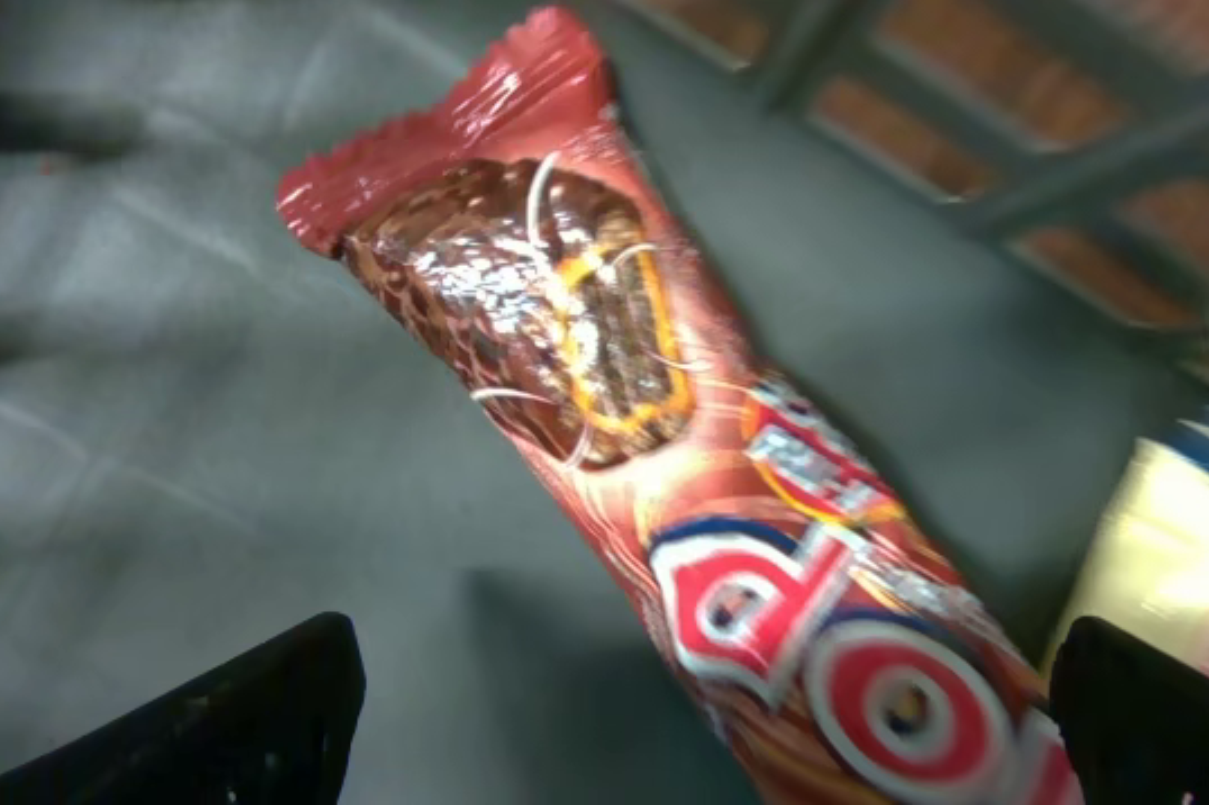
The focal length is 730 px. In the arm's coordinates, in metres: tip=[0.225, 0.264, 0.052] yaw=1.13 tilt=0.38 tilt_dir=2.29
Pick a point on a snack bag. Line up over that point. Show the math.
Snack bag: pixel (484, 207)
Where the gripper would land: (664, 569)
Gap right in the picture ≈ -0.030 m
Gap up in the picture ≈ 0.062 m
Picture right, in the arm's axes = (cos(yaw), sin(yaw)) = (cos(1.13), sin(1.13)) = (0.427, 0.904)
Picture up, in the arm's axes = (-sin(yaw), cos(yaw)) = (-0.904, 0.427)
Move = gap right · picture right + gap up · picture up = -0.030 · (0.427, 0.904) + 0.062 · (-0.904, 0.427) = (-0.069, -0.001) m
New position = tip + move = (0.225, 0.264) + (-0.069, -0.001) = (0.156, 0.263) m
Distance to move = √((-0.069)² + (-0.001)²) = 0.069 m
Lined up before the move (within 0.02 m)? 0.069 ≥ 0.02, so no
